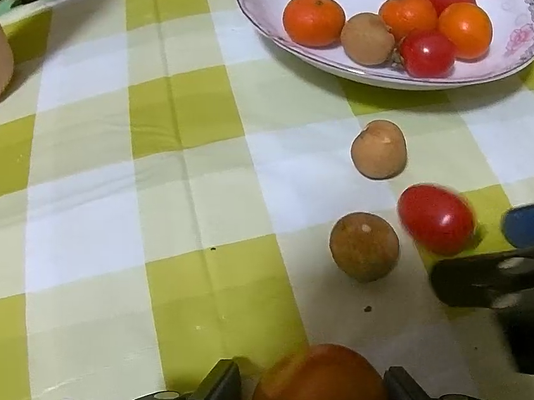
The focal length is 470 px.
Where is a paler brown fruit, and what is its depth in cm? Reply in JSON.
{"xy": [367, 41], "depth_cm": 21.9}
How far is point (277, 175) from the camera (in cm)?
20.9
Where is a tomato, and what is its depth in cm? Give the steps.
Position in the image: (438, 218)
Endpoints: (398, 201), (472, 235)
Size in pixels = √((472 - 398)² + (235 - 201)²) = 81 px
Physical size ≈ 3.3 cm
Distance from the camera = focal length × physical size / size in pixels = 470 × 3.3 / 81 = 19.1 cm
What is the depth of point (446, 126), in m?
0.229
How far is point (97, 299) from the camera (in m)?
0.176
